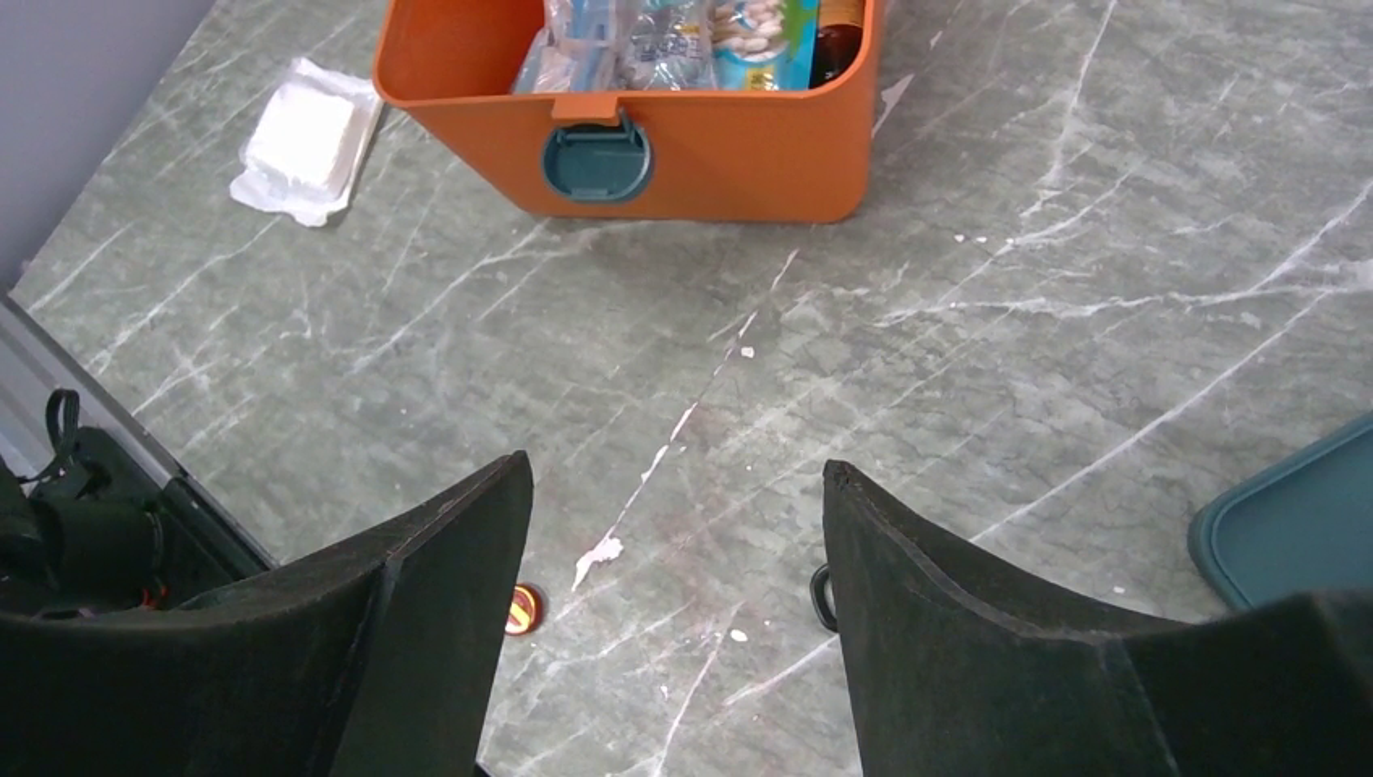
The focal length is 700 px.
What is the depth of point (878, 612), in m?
0.100
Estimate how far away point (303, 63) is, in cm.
49.1
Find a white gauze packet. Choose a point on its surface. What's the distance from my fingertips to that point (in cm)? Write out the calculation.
Where the fingertips would meet: pixel (672, 473), depth: about 14.9 cm
White gauze packet: pixel (301, 152), depth: about 45.8 cm
Ahead = object depth - fingertip depth = 45.8 - 14.9 = 30.9 cm
Right of the fingertips: about -25.6 cm
Down from the fingertips: about -17.1 cm
Straight-line distance = sqrt(ahead^2 + right^2 + down^2) = sqrt(30.9^2 + (-25.6)^2 + (-17.1)^2) = 43.6 cm
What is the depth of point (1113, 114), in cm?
35.0
